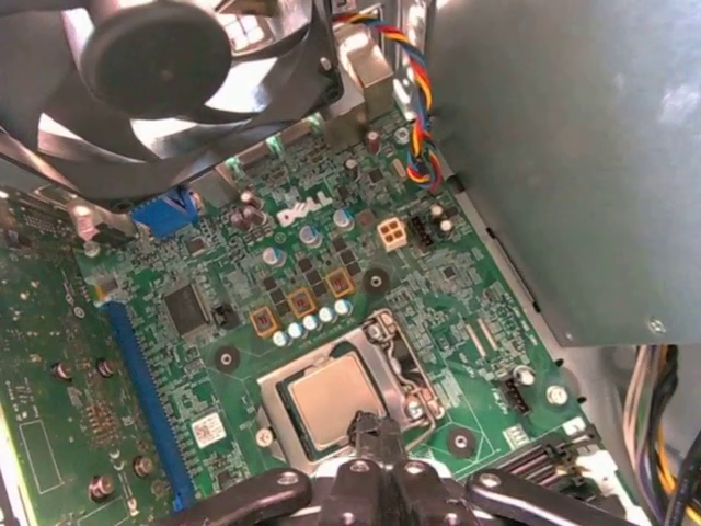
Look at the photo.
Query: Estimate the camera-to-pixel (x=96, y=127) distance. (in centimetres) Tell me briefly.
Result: That's 13.0 centimeters.
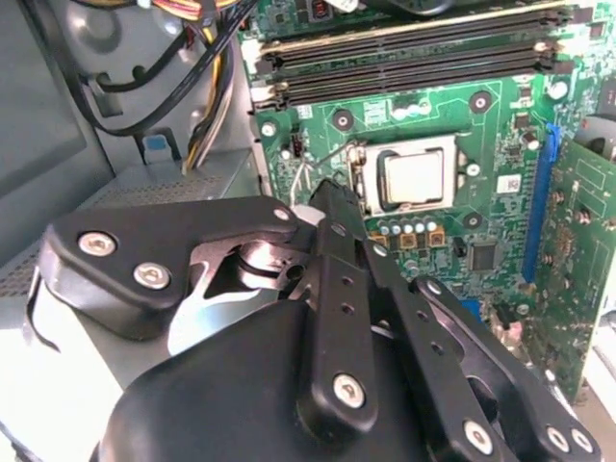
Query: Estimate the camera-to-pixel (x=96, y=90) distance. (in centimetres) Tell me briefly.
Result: That's 22.9 centimeters.
